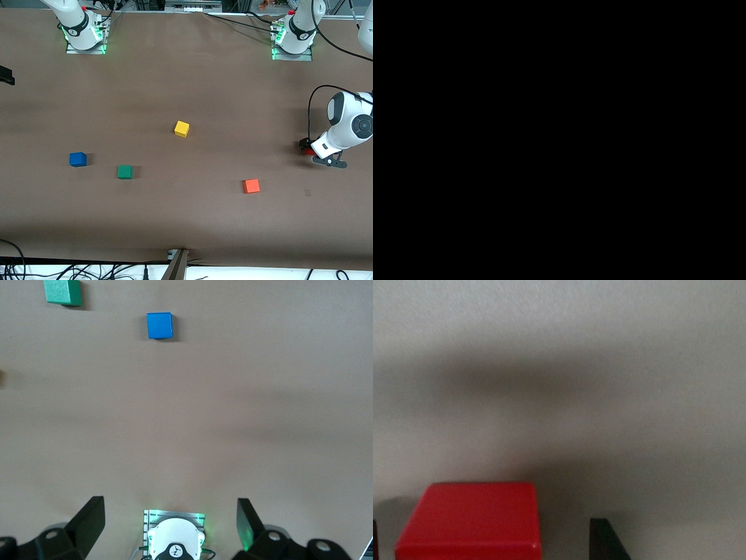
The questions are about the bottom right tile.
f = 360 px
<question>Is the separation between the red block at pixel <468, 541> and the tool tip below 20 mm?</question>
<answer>no</answer>
